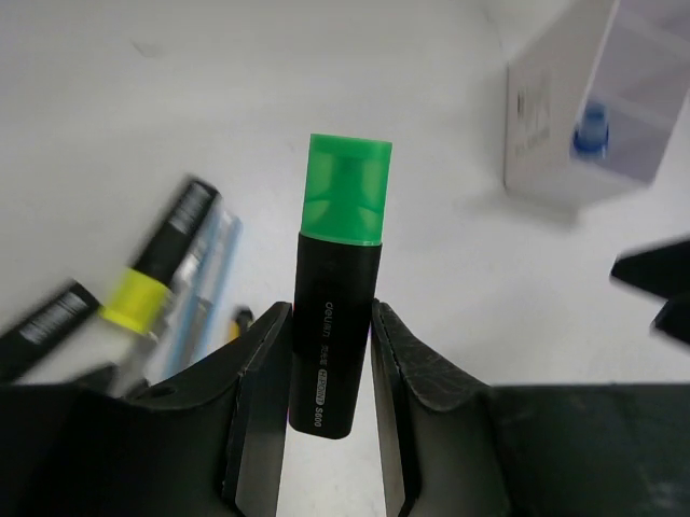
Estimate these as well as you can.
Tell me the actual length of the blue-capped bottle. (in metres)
0.041 m.
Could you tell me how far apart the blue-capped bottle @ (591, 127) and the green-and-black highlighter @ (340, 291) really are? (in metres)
0.261 m.
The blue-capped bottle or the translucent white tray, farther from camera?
The translucent white tray.
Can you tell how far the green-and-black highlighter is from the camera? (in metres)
0.133 m.
